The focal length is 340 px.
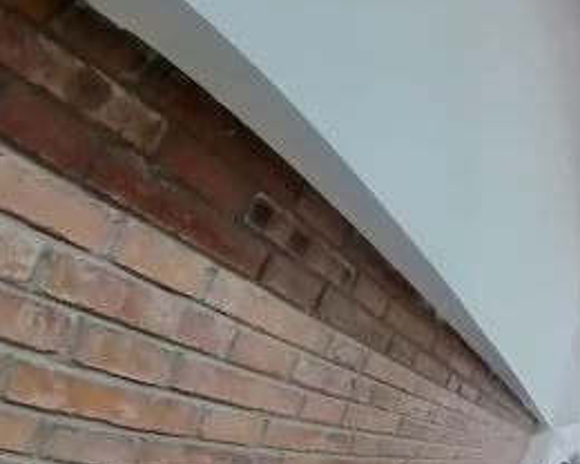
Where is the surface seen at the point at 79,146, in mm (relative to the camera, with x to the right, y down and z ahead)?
(-216, -97, 339)

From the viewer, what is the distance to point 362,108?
1.223 ft

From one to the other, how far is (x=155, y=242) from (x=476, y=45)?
596mm

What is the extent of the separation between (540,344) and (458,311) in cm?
86.0

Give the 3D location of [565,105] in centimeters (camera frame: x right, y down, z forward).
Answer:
(94.2, -52.0, 99.8)

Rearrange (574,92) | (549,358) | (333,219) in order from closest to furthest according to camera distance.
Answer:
(333,219) < (574,92) < (549,358)

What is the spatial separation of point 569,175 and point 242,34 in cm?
139.9

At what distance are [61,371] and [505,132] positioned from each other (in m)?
0.84

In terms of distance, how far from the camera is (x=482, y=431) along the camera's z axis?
115.3 centimetres

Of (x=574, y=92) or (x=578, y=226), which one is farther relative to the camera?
(x=578, y=226)

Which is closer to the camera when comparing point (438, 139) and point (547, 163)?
point (438, 139)

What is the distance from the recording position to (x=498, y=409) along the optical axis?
1260 millimetres

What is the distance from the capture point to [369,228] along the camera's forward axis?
48.6 cm

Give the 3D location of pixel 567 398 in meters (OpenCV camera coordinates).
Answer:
(2.714, 1.468, 2.319)

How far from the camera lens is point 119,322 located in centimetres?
35.9

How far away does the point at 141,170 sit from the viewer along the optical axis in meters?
0.38

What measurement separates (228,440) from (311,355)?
0.628 feet

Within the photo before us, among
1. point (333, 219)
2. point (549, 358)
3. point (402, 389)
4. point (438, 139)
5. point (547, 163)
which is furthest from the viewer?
point (549, 358)

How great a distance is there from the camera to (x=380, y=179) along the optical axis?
15.61 inches

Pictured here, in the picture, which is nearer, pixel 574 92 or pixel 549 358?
pixel 574 92

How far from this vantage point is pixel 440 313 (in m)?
0.68

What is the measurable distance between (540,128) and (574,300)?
138.2cm

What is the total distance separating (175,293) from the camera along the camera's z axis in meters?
0.40
